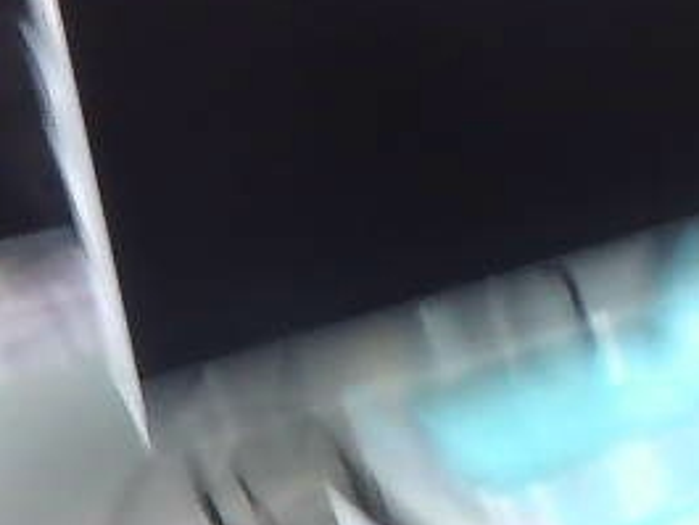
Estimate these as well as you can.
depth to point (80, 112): 0.400 m
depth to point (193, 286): 0.429 m
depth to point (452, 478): 0.508 m
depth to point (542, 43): 0.479 m
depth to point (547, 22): 0.478 m
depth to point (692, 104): 0.526 m
